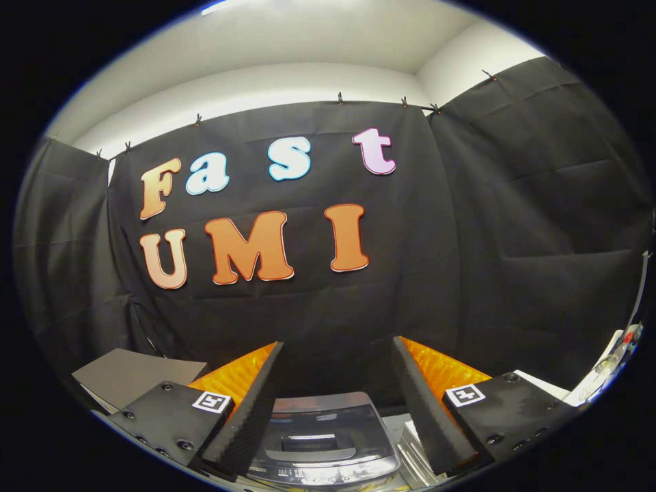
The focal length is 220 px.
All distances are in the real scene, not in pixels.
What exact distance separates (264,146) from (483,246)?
1153 millimetres

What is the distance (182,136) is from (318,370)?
165.1 centimetres

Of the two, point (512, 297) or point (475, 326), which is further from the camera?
point (475, 326)

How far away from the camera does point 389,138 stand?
3.193ft

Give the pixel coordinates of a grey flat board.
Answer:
(132, 374)

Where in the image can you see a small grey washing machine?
(324, 437)

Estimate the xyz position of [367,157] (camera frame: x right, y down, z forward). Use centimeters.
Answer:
(18.2, -47.5, 95.9)

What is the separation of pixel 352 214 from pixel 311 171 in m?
0.29

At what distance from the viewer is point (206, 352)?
93.1cm

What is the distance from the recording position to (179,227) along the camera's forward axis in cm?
92.2

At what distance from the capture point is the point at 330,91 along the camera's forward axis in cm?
104.7

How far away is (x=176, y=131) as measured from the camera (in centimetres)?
96.9

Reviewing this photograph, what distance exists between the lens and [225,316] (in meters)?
0.91

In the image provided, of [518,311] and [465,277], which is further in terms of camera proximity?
[465,277]

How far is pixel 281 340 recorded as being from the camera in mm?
906

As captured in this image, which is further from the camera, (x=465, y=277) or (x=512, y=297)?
(x=465, y=277)

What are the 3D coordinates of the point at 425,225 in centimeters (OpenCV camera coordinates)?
(43.7, -10.8, 94.0)

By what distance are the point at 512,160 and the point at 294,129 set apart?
1.02m

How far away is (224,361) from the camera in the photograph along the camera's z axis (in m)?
0.93
